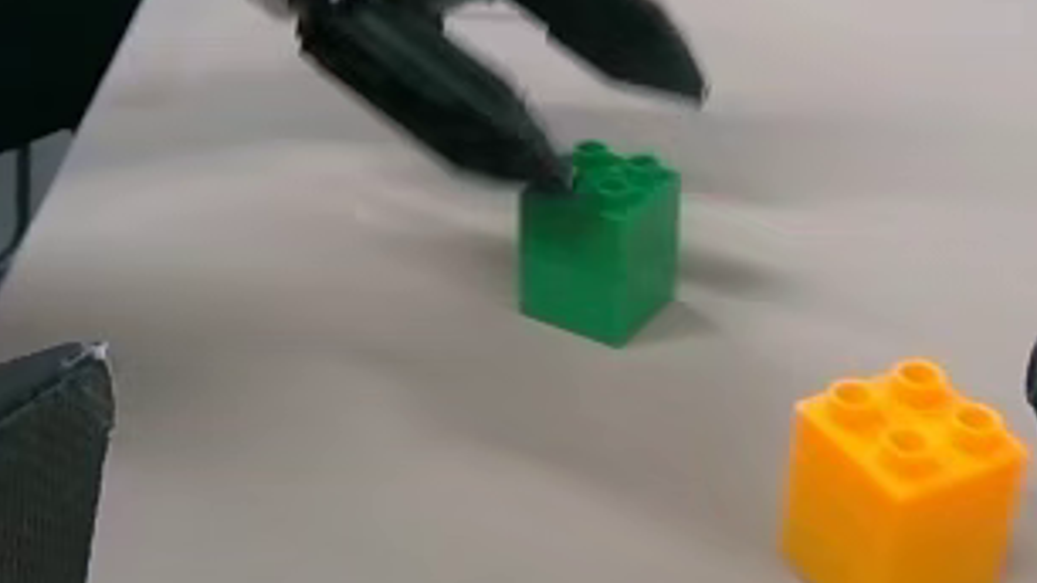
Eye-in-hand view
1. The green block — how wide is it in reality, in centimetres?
3.7cm
